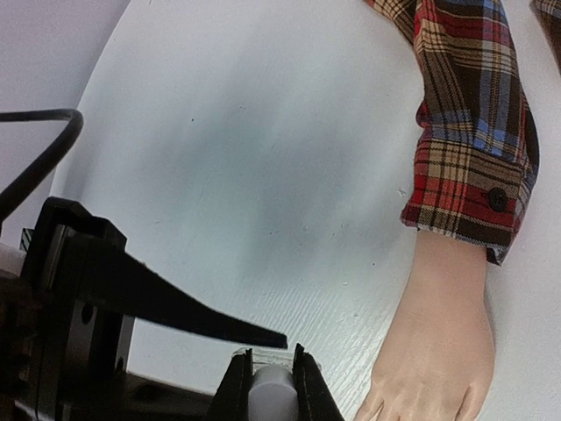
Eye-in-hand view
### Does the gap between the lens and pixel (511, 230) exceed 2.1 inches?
Yep.

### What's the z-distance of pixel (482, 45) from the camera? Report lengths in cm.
The depth is 14.2 centimeters.

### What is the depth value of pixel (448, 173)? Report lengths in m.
Roughly 0.147 meters.

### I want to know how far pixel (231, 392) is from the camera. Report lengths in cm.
6.9 centimeters, roughly.

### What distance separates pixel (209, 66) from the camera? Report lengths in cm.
It's about 30.9 centimeters away.

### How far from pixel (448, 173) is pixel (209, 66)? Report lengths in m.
Roughly 0.274 meters in a straight line.

